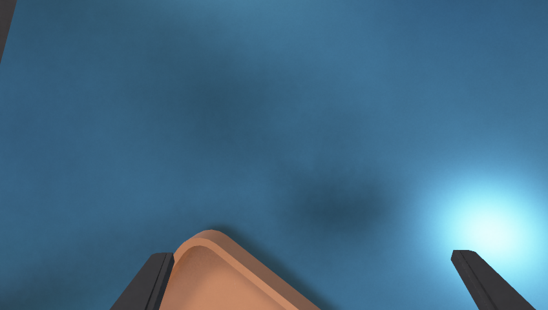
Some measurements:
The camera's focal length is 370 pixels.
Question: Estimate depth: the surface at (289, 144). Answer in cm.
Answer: 23.9 centimetres

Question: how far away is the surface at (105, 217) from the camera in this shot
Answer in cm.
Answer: 26.4 centimetres

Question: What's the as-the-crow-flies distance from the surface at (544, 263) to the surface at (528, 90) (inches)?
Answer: 4.0 inches

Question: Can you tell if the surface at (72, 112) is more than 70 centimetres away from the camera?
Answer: No

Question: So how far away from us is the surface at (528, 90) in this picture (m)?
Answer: 0.214 metres

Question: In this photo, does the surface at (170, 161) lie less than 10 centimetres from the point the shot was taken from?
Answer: No

